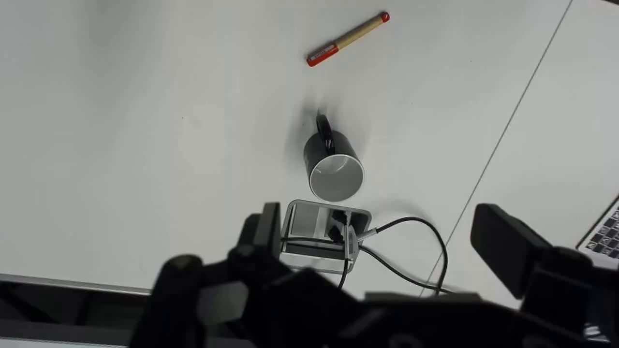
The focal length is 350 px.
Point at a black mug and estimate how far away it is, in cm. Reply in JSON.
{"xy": [334, 167], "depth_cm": 58.7}
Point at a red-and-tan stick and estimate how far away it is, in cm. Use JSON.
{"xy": [334, 46], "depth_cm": 50.9}
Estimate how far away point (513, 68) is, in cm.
55.9
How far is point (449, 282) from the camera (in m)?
0.751
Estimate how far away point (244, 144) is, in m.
0.578
